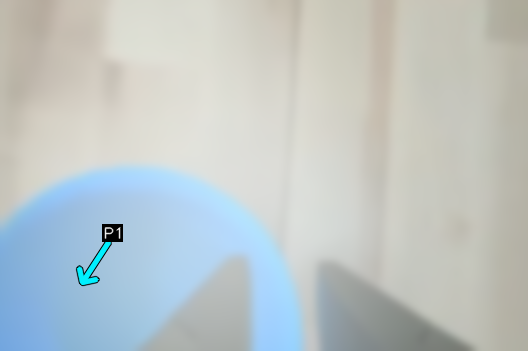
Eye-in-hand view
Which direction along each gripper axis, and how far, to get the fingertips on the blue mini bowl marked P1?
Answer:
left 8.0 cm, down 5.6 cm and forward 9.6 cm
